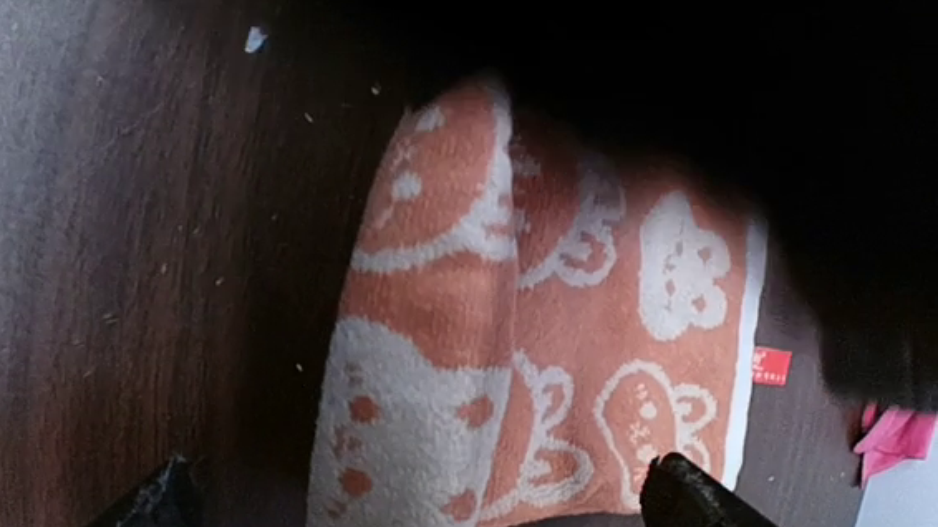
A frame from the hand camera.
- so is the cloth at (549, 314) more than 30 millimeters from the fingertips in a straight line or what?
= yes
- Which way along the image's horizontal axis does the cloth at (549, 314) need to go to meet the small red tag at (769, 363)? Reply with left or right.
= right
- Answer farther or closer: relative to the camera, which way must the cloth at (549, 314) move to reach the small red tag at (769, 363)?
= farther
